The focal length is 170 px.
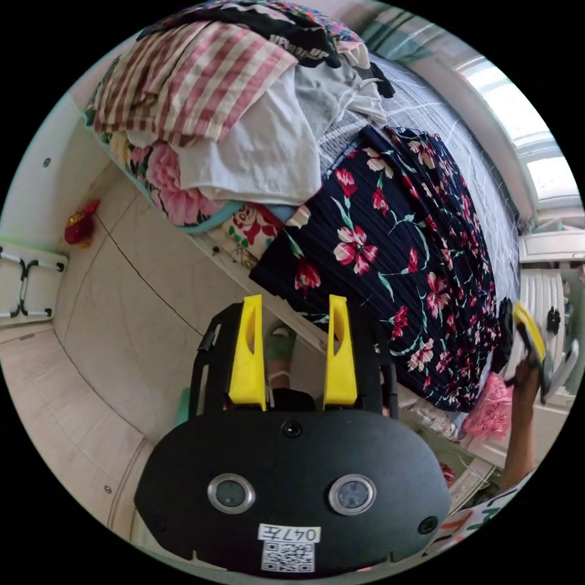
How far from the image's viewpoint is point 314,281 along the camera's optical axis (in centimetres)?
21.1

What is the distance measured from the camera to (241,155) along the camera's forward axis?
0.488ft

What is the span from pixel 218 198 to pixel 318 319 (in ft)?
0.652

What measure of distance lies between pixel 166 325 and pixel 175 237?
0.372 m

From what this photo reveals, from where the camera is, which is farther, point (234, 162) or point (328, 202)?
point (328, 202)

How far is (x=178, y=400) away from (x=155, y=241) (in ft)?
2.432

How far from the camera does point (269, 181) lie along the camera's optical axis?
169 mm

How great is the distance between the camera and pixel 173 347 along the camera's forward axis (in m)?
0.615

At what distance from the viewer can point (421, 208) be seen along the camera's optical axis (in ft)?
0.798

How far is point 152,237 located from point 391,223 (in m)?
0.847

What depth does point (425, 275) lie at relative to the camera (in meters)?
0.265

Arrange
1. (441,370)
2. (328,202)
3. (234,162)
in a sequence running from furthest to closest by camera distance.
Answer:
(441,370) → (328,202) → (234,162)

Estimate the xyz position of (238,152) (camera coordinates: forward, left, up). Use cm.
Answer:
(14.6, 6.4, 16.4)

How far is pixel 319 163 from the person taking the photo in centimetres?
16.7

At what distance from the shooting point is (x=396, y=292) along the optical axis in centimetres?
23.8

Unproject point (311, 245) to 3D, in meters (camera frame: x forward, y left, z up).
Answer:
(0.196, -0.019, 0.062)

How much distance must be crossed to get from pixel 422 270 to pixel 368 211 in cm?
15.4

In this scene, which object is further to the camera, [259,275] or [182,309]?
[182,309]

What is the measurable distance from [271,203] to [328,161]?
0.385ft

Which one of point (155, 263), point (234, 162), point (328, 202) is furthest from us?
point (155, 263)

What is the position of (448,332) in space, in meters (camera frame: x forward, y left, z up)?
(0.299, -0.356, -0.081)

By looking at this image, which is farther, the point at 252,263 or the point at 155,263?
the point at 155,263

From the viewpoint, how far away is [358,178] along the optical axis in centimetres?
21.3
